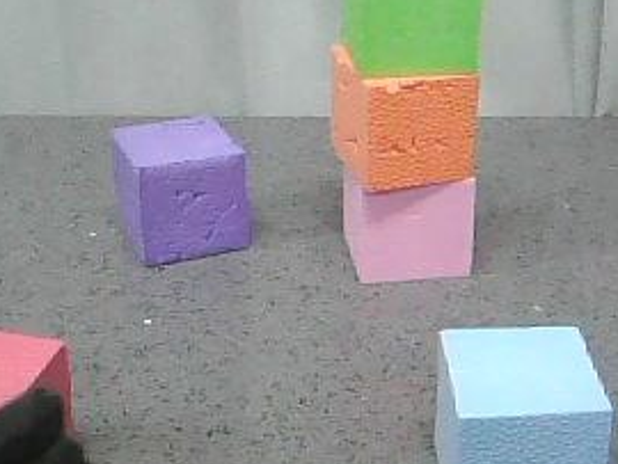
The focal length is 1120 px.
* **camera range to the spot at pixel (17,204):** 28 inches
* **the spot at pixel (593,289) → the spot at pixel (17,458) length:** 21 inches
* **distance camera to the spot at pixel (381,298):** 24 inches
